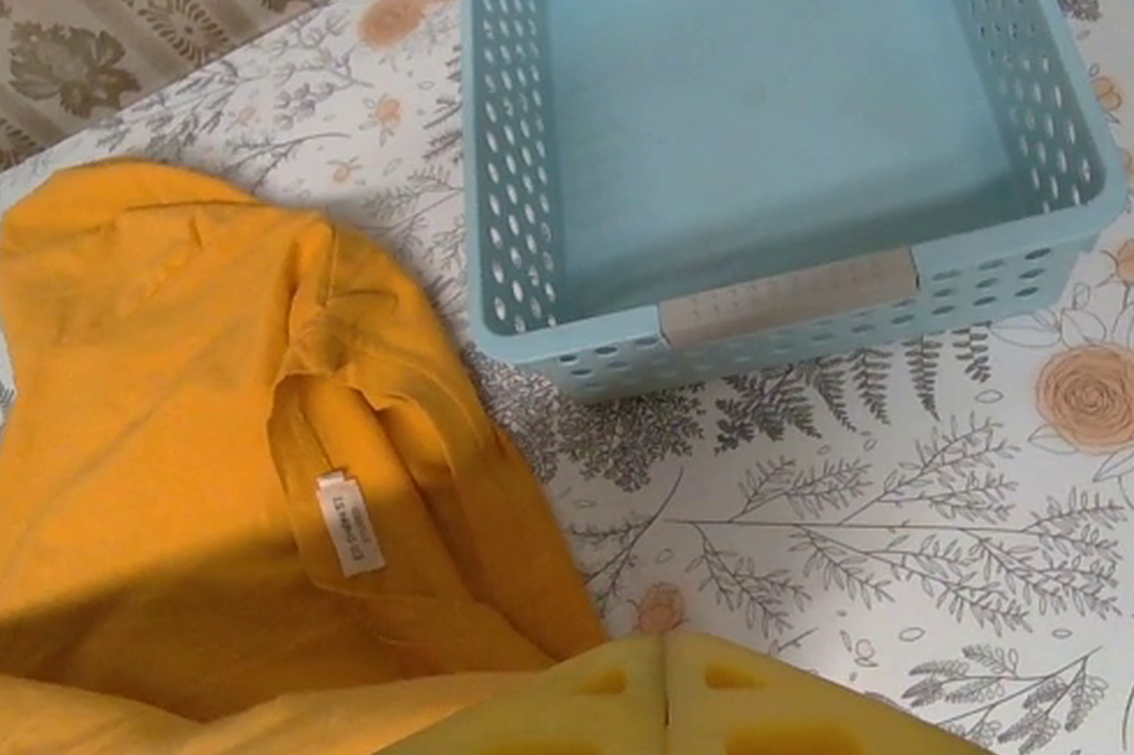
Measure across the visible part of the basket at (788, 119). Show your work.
True size: about 21.8 cm
Opposite edges: (466, 92), (1084, 72)
Size in pixels = sqrt((1084 - 466)^2 + (92 - 72)^2) = 618 px
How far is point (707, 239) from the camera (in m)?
0.386
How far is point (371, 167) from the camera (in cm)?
46.2
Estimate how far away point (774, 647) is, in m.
0.314
